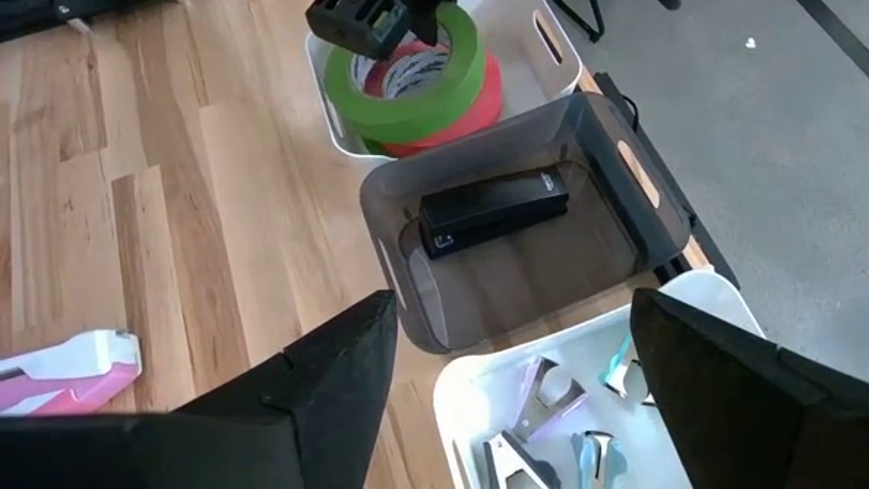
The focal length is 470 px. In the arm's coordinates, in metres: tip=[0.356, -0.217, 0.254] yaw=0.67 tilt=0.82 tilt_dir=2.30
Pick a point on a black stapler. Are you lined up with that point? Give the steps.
Black stapler: pixel (490, 213)
Spot straight below the gripper: (511, 410)
Offset right in the image ≈ -0.012 m
Offset up in the image ≈ 0.135 m
Image right, in the arm's axes = (cos(yaw), sin(yaw)) = (cos(0.67), sin(0.67)) = (0.784, 0.621)
Image up, in the arm's axes = (-sin(yaw), cos(yaw)) = (-0.621, 0.784)
Move = offset right × image right + offset up × image up = -0.012 × (0.784, 0.621) + 0.135 × (-0.621, 0.784) = (-0.093, 0.098) m
Goal = tip + move = (0.356, -0.217) + (-0.093, 0.098) = (0.263, -0.119) m
Distance to move = √((-0.093)² + 0.098²) = 0.135 m
Lined up (within 0.02 m)? 0.135 ≥ 0.02, so no
